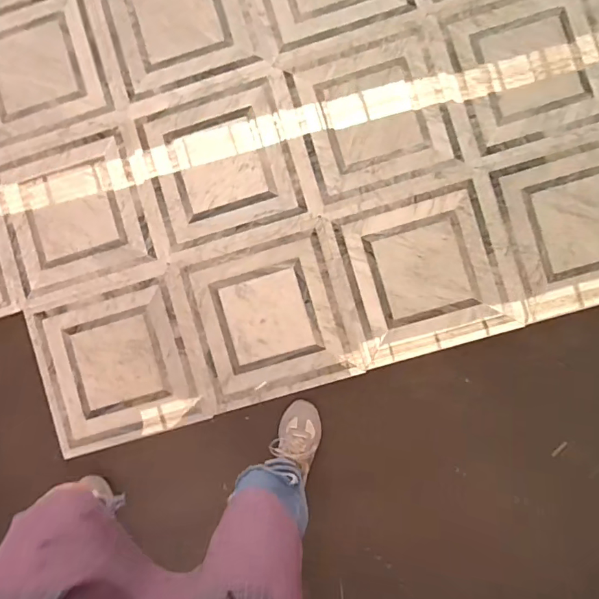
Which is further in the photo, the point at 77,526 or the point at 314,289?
the point at 314,289

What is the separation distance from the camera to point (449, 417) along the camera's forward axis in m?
1.100

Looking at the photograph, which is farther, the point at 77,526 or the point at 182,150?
the point at 182,150

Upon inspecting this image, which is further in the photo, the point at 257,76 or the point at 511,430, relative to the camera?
the point at 257,76

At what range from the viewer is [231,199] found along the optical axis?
45.10 inches

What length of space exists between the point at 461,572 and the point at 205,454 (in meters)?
0.679

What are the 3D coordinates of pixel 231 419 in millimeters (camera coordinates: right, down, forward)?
(-170, 300, 1135)

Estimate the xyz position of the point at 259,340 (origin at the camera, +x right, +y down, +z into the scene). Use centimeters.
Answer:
(-10.0, 10.1, 113.1)

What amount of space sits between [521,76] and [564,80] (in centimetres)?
10.7

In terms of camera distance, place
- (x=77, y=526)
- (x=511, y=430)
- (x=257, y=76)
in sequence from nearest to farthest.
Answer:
(x=77, y=526) → (x=511, y=430) → (x=257, y=76)

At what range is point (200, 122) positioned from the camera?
115.7 centimetres

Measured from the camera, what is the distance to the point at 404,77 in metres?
1.129

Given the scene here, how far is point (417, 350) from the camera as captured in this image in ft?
3.596

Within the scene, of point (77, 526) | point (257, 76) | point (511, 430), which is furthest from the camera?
point (257, 76)

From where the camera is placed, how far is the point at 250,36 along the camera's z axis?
114.5 centimetres

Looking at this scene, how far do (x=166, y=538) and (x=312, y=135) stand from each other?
1061 millimetres

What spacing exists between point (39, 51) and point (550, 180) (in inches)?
52.59

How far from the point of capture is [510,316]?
1077mm

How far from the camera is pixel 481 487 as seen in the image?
3.585 ft

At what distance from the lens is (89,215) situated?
118.1 cm

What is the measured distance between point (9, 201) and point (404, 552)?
52.96 inches

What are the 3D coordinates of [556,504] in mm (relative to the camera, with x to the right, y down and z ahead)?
(610, 485, 1080)

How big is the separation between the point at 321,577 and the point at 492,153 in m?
1.110
